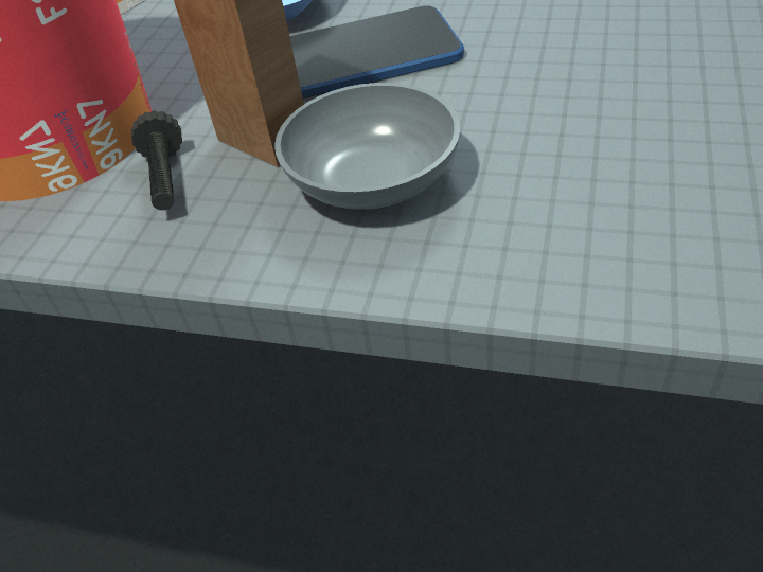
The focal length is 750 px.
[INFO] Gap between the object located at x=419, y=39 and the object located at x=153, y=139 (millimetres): 45 mm
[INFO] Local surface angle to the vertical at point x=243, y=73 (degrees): 0°
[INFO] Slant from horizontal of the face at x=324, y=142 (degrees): 43°
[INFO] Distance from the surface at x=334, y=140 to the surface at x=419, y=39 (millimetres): 120 mm
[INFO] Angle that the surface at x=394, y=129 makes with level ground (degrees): 40°
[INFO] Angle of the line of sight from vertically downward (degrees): 44°
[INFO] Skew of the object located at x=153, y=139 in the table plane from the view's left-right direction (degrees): 75°
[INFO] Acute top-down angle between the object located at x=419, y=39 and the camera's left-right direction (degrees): 15°
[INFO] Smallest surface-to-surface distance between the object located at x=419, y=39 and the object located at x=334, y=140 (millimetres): 51 mm
